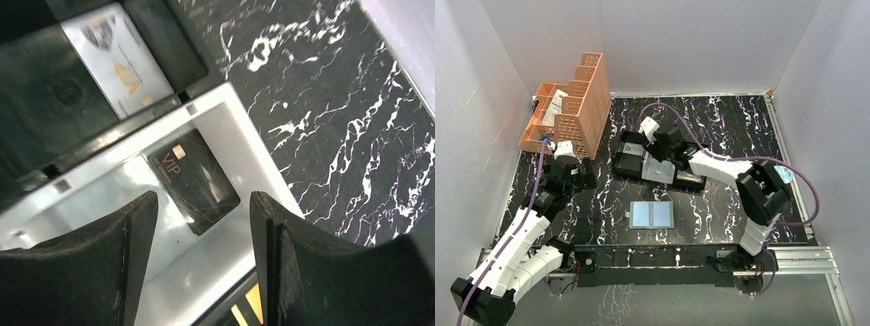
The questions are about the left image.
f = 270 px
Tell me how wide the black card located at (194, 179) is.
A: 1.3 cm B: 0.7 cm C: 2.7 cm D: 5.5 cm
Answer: D
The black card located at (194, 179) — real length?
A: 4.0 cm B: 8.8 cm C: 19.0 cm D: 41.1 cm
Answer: B
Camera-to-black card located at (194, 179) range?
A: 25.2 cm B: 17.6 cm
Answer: A
